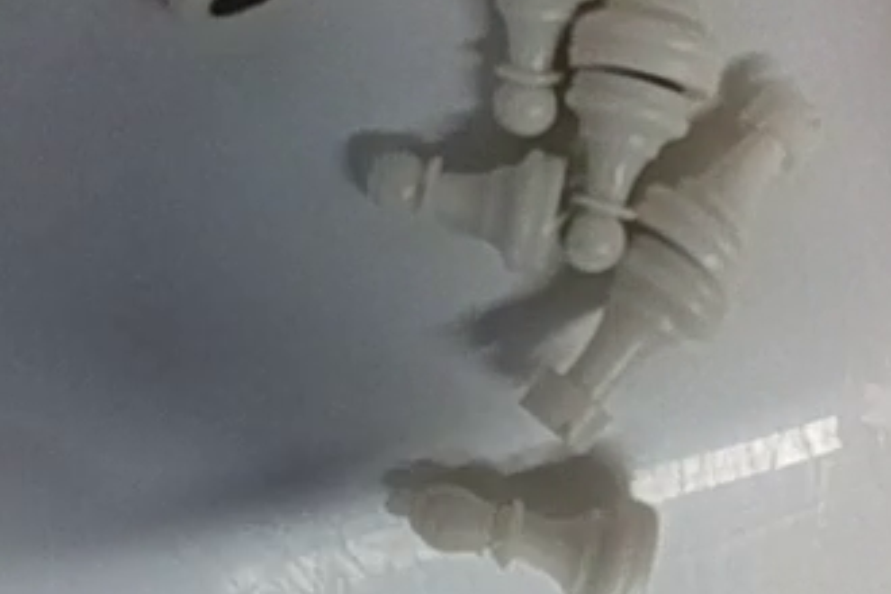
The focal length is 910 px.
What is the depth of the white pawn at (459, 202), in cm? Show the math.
Actual size ≈ 2.4 cm
Opposite edges: (369, 189), (556, 216)
Apparent size = √((556 − 369)² + (216 − 189)²) = 189 px
Distance from the camera = focal length × actual size ÷ apparent size = 910 × 2.4 ÷ 189 = 11.6 cm
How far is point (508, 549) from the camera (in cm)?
12.8
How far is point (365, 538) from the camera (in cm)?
13.2
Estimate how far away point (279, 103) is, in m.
0.111
